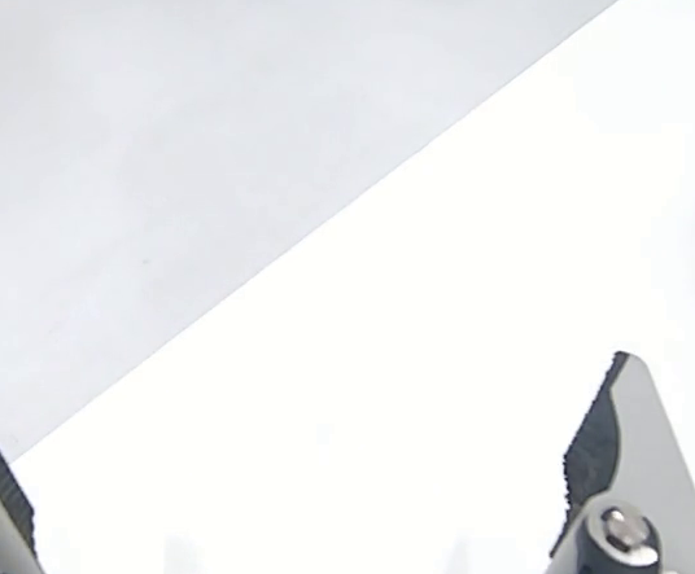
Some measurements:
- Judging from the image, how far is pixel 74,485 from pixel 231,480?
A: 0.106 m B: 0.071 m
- B
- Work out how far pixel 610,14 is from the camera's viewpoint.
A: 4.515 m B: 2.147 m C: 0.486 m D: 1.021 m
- C
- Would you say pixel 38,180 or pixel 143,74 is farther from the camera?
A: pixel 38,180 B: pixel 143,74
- B
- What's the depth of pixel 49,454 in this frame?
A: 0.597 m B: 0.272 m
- B
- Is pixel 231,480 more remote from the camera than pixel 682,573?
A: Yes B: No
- A
